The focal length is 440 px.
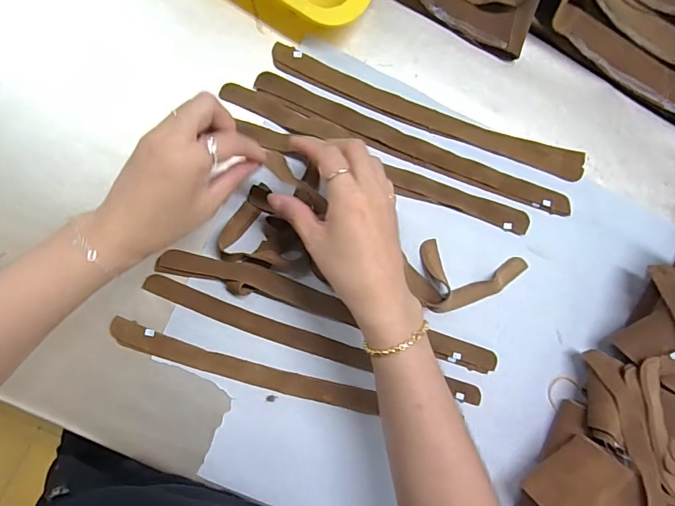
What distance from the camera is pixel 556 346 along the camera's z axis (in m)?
0.444

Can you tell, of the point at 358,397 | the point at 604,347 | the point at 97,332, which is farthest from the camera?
the point at 604,347

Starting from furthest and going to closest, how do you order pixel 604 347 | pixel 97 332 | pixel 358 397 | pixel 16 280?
pixel 604 347 > pixel 358 397 > pixel 97 332 > pixel 16 280

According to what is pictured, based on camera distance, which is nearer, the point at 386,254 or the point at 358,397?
the point at 386,254

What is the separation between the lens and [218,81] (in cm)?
38.9

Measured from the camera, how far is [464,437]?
1.098ft

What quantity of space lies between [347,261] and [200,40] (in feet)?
0.826

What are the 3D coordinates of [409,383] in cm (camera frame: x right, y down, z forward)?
(5.0, 9.3, 31.5)

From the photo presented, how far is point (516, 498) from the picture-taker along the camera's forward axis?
422 millimetres

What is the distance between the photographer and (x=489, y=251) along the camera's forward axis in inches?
17.03

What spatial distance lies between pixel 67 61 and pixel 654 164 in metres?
0.574

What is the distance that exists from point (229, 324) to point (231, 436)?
0.098 metres

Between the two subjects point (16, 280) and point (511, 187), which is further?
point (511, 187)

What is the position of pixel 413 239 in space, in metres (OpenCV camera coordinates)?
(0.071, -0.012, 0.422)

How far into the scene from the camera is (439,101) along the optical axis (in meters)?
0.429

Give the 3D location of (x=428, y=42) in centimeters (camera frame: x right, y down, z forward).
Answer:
(8.7, -20.6, 43.4)

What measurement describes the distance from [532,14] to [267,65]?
0.831 feet

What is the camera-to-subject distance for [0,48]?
0.352 meters

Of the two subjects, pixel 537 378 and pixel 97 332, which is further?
pixel 537 378

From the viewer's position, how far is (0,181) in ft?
1.147

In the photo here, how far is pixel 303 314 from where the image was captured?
0.399m

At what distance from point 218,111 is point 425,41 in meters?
0.245
